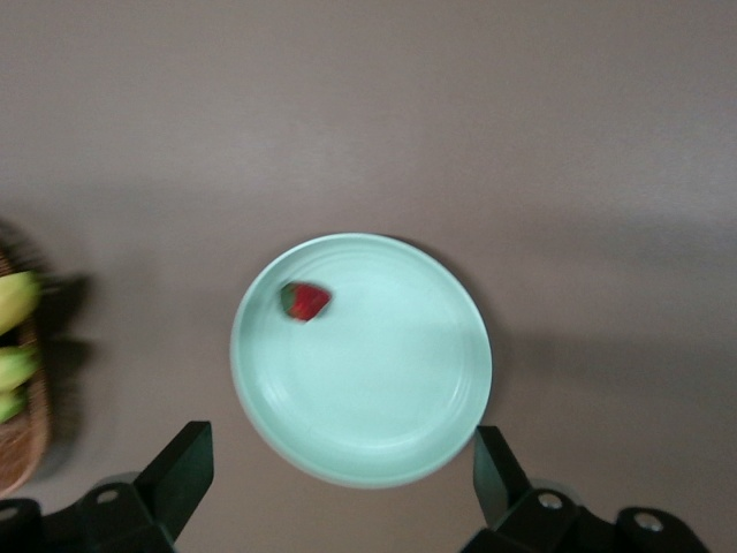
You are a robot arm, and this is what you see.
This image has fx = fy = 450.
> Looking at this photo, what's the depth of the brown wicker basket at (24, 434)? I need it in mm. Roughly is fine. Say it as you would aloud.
Four hundred thirty millimetres
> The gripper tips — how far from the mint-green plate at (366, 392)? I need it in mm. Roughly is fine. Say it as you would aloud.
One hundred ninety-seven millimetres
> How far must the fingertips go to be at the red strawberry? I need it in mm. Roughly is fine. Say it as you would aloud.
One hundred seventy-seven millimetres
